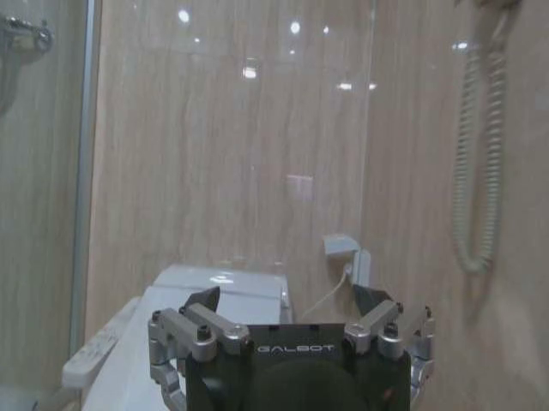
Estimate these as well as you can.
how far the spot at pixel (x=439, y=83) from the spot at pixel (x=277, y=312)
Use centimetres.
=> About 53 cm.
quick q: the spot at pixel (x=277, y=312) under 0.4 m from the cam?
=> Nope.
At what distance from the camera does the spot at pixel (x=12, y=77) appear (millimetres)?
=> About 991 mm.
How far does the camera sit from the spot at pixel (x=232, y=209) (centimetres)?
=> About 106 cm.
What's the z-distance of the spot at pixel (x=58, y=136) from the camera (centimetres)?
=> About 98 cm.
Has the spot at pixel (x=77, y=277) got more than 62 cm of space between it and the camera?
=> Yep.
